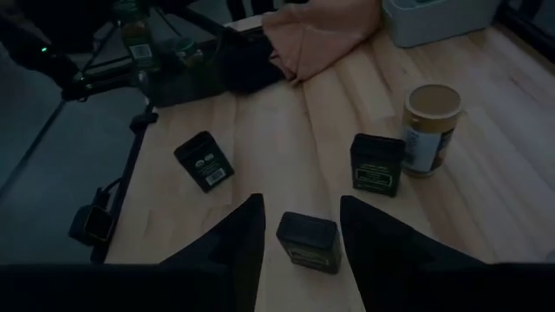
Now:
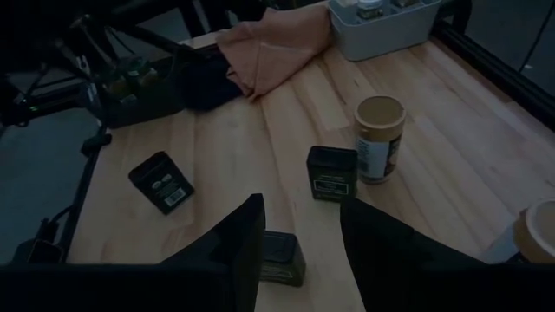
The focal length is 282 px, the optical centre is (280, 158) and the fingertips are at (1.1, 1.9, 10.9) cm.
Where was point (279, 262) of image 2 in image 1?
[319, 248]
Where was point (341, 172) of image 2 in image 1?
[385, 163]
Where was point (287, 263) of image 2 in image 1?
[326, 250]
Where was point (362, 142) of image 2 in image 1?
[411, 132]
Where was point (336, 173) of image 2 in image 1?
[380, 163]
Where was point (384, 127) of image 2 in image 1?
[438, 118]
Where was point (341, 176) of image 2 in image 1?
[385, 166]
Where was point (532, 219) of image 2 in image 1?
out of view
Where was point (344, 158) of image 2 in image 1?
[390, 148]
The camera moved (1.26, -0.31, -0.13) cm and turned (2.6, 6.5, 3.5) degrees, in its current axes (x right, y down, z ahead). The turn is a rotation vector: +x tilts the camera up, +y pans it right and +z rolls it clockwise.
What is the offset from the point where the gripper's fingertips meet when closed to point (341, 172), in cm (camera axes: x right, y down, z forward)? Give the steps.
In image 1: (385, 163)
Lens distortion: small, but the parallax is too slight for a reliable depth
Estimated depth ≈ 33.0 cm
Right of the camera = (x - centre x) × depth / focal length = (341 - 280) × 33.0 / 282 = 7.1 cm
Down from the camera = (y - centre y) × depth / focal length = (172 - 158) × 33.0 / 282 = 1.6 cm
Offset = (right, down, depth) - fingertips = (7.1, 1.6, 33.0) - (1.1, 1.9, 10.9) = (6.0, -0.3, 22.1) cm
Between the fingers? no
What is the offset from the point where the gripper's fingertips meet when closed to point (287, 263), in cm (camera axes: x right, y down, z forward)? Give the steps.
In image 1: (326, 250)
Lens distortion: small
With the camera's turn undone = (326, 250) rotated by (-2.6, -6.5, -3.5) degrees = (300, 261)
Parallax in x = 300 - 287 = 13 px
Pixels from centre = 300 - 280 = 20 px
Depth = (focal length × move right - pixels from centre × move ahead) / parallax = (282 × 1.26 - 20 × (-0.13)) / 13 = (355.32 - (-2.6)) / 13 = 357.92 / 13 = 27.5 cm
Right of the camera ≈ 0.7 cm
Down from the camera ≈ 10.4 cm
Offset = (right, down, depth) - fingertips = (0.7, 10.4, 27.5) - (1.1, 1.9, 10.9) = (-0.4, 8.5, 16.6) cm
Between the fingers? no
